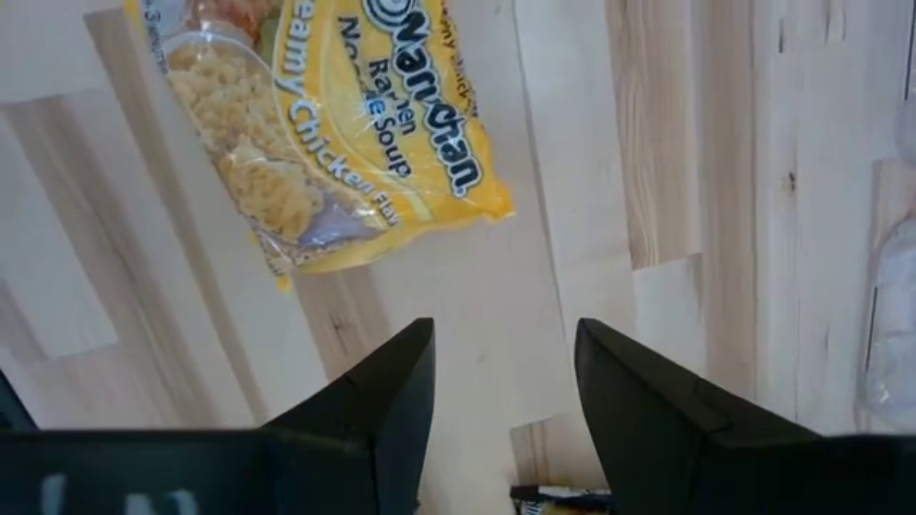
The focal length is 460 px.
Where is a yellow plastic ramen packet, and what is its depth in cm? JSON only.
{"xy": [322, 87], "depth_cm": 16.1}
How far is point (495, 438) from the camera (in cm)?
27.6
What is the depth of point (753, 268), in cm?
27.4
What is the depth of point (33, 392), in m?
0.216
